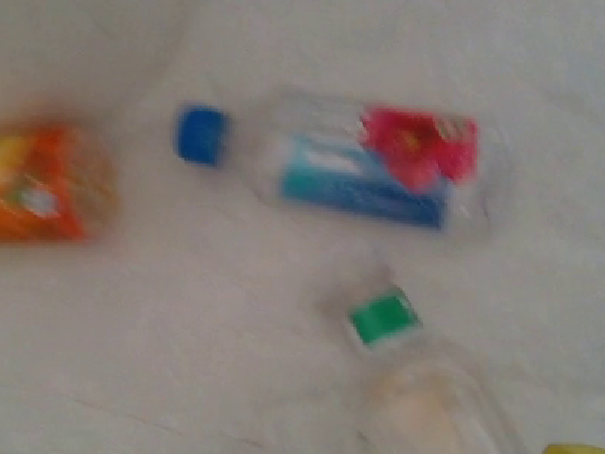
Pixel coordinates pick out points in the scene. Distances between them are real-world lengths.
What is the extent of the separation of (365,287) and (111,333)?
0.458ft

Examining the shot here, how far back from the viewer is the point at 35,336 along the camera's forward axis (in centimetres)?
31.0

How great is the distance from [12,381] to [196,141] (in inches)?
6.57

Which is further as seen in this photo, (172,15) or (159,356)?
(172,15)

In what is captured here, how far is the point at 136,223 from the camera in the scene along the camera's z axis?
1.070 ft

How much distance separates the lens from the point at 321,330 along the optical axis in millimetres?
309

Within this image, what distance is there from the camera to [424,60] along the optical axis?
1.145 ft

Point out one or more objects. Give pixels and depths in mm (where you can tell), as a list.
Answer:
- blue-capped bottle (378,170): 274 mm
- clear green-capped bottle (430,433)

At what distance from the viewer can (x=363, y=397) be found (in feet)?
0.985

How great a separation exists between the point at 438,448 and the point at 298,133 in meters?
0.169

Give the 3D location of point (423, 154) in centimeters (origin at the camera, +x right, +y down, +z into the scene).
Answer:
(5.3, -3.2, 27.3)

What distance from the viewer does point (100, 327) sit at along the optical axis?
31.1 cm

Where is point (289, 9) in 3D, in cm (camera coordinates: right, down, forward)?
(-0.9, -13.0, 36.0)

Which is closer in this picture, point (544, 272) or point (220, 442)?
point (220, 442)

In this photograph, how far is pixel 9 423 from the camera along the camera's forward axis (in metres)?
0.297

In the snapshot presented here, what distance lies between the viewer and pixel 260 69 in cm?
35.0

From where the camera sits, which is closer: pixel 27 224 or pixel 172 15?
pixel 27 224

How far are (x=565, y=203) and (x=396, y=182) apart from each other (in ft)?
0.355
